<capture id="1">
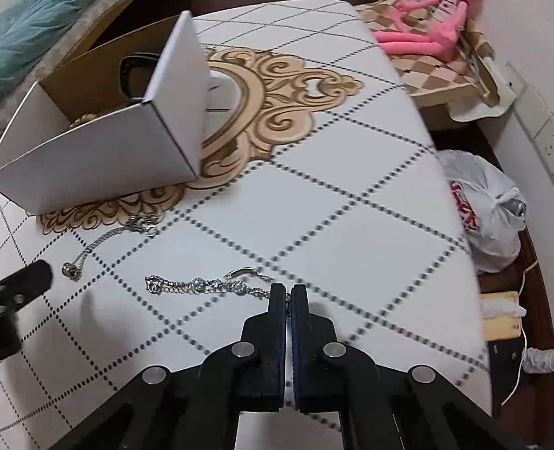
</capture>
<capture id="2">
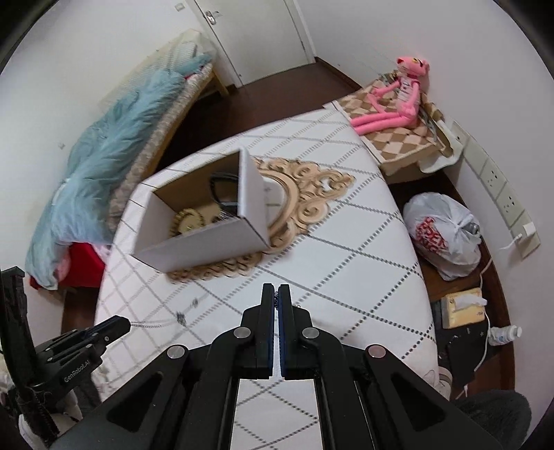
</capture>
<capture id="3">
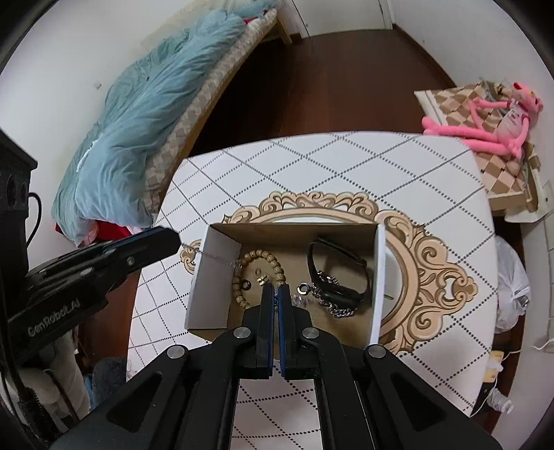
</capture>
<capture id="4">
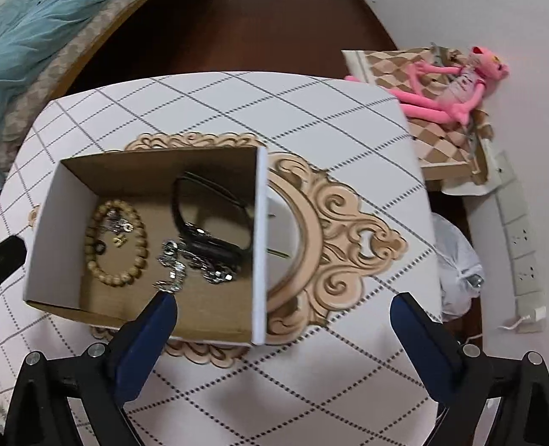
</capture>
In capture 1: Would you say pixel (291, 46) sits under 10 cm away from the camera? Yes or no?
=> No.
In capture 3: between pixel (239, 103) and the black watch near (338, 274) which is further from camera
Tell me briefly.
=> Pixel (239, 103) is deeper.
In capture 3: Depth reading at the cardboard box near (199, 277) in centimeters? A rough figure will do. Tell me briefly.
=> Roughly 21 cm from the viewpoint.
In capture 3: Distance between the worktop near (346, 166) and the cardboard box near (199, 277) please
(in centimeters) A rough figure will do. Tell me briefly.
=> Straight line: 23 cm.
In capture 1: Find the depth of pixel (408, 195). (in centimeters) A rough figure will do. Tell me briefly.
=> Pixel (408, 195) sits about 15 cm away.
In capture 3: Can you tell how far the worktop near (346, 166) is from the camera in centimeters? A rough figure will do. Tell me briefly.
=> I'd say 26 cm.
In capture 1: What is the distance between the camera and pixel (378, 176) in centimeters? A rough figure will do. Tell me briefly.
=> Somewhere near 16 cm.
